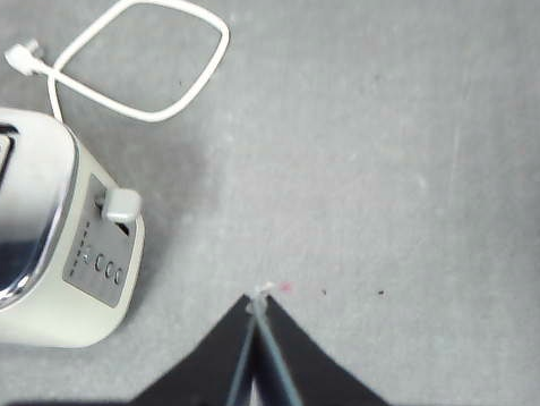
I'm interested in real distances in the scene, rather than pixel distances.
As the crow flies, the spot at [220, 117] to the spot at [139, 115] is 3.6 in.
The estimated depth of the spot at [431, 118] from the camera is 21.7 in.
In the depth comparison of the spot at [346, 102] and the spot at [419, 322], the closer one is the spot at [419, 322].
